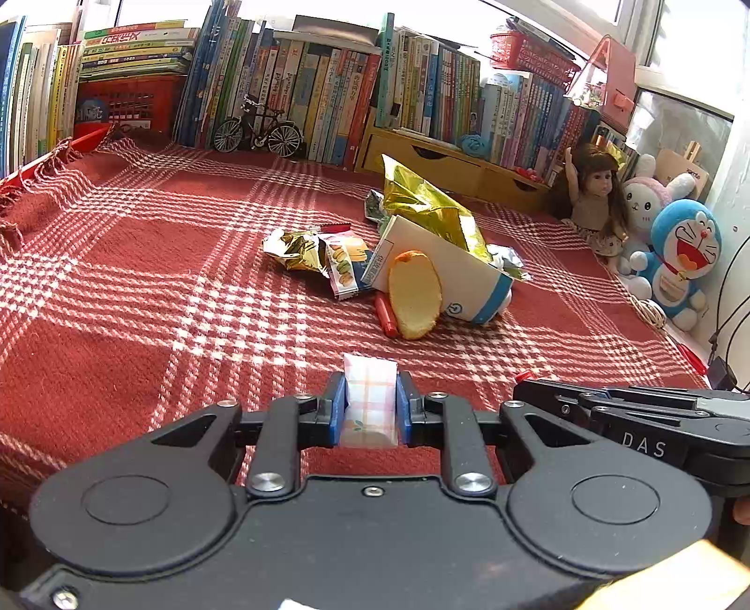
1. quick one: x, y, z of the orange peel from the camera in centimeters? axes x right, y down, z forward.
(3.3, -0.1, 26.6)
2. Where in 3D space is the model bicycle, relative to the camera? Use the camera axes x right, y down, z forward and give the answer in centimeters.
(-21.4, -30.6, 58.1)
3. Determine the vector, in centimeters, from the camera's origin to the macaron-print packet, with components along x right, y down, z forward.
(-2.2, -2.0, 28.0)
